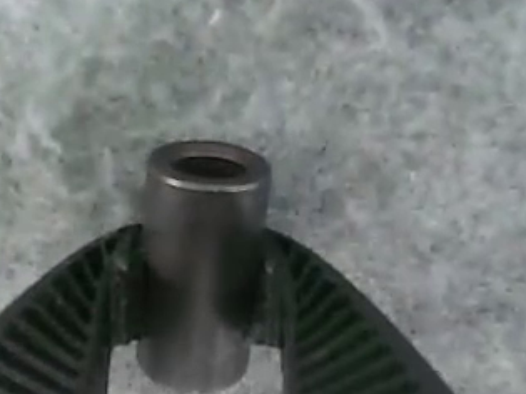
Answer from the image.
The true width of the upright black sleeve is 17 mm.
Seen from the camera, the upright black sleeve lies at a depth of 106 mm.
The estimate for the length of the upright black sleeve is 39 mm.
